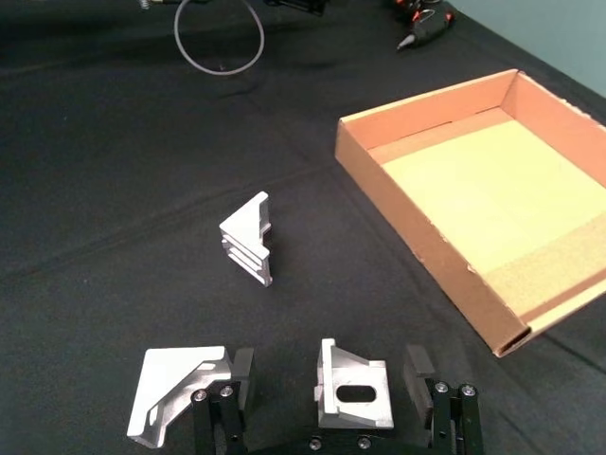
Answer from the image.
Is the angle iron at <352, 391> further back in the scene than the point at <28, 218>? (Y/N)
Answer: N.
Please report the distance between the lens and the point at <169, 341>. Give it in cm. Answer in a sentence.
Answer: The depth of the point at <169, 341> is 22.2 centimeters.
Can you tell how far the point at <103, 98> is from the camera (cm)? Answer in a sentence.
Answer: Measured from the camera, the point at <103, 98> is 36.0 centimeters away.
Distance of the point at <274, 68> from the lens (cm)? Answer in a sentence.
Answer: The camera is separated from the point at <274, 68> by 40.7 centimeters.
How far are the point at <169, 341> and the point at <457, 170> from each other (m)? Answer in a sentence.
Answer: The point at <457, 170> lies at a distance from the point at <169, 341> of about 0.266 meters.
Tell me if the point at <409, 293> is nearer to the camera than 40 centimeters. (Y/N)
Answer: Y.
